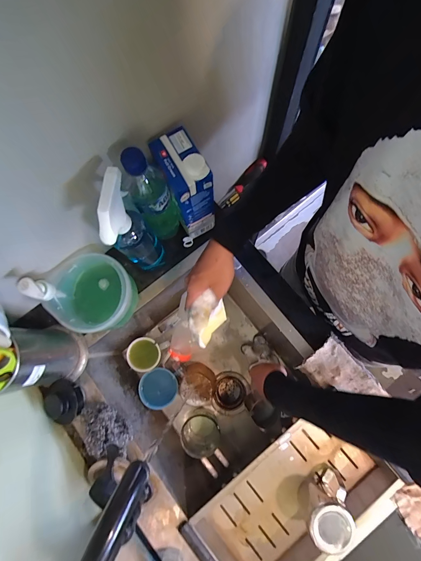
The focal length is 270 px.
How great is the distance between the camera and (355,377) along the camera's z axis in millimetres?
498

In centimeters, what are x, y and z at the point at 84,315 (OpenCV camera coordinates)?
(-23.3, 6.6, 49.9)

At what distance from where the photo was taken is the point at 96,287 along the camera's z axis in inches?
20.08

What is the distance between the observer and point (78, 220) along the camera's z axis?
0.45 meters

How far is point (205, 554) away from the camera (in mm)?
450

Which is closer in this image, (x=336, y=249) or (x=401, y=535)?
(x=336, y=249)

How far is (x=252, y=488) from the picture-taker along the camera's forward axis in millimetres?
515

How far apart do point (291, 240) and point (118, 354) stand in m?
1.10

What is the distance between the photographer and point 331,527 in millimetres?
417

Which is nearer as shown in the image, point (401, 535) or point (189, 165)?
point (189, 165)

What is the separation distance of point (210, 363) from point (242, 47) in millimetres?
636

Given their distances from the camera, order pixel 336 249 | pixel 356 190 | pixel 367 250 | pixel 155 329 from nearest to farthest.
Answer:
pixel 356 190 < pixel 367 250 < pixel 336 249 < pixel 155 329

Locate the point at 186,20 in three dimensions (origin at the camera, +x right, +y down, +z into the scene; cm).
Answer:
(-2.4, -26.5, 29.0)

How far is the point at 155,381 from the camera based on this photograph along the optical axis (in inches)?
25.48

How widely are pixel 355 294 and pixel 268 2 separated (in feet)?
1.33

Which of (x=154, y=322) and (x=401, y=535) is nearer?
(x=401, y=535)

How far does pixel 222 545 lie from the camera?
19.73 inches

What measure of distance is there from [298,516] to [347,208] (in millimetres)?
574

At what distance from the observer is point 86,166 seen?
37.4 centimetres

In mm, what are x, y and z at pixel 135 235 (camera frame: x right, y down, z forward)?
(-112, -67, 412)

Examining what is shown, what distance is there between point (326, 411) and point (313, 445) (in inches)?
7.60

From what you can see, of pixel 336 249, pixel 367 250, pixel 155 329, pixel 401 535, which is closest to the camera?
pixel 367 250

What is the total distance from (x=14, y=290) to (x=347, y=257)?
1.675 feet
